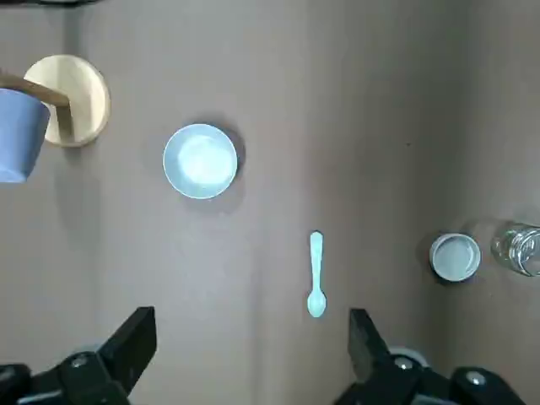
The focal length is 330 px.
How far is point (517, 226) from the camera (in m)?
0.58
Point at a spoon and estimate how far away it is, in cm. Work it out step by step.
Pixel: (315, 274)
Edges: (316, 317), (320, 232)
Apparent span = √((320 − 316)² + (317 − 232)²) = 85 px
Real span ≈ 16.0 cm
Depth = focal length × real span ÷ apparent span = 330 × 16.0 ÷ 85 = 62.1 cm
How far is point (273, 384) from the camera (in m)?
0.62
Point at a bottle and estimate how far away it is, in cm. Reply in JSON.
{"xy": [518, 248], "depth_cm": 52.9}
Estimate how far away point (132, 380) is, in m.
0.12
